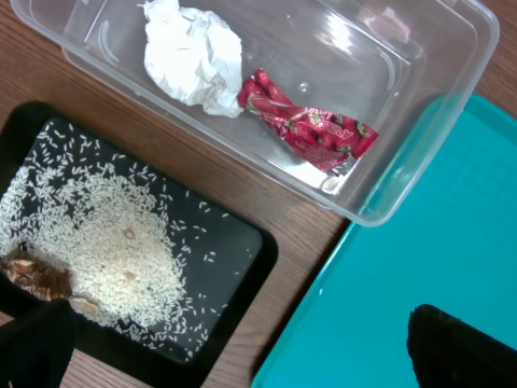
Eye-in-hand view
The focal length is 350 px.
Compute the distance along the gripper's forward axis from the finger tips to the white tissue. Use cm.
about 25.7 centimetres

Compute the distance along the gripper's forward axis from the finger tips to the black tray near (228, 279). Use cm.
about 21.9 centimetres

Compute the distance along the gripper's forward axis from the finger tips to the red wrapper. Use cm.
about 22.9 centimetres

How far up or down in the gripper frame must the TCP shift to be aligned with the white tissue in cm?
up 4.8 centimetres

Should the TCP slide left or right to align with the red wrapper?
right

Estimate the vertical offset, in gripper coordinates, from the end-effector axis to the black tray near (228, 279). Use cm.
down 16.8 centimetres

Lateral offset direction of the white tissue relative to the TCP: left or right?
left

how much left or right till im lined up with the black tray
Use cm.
left 1.6 centimetres

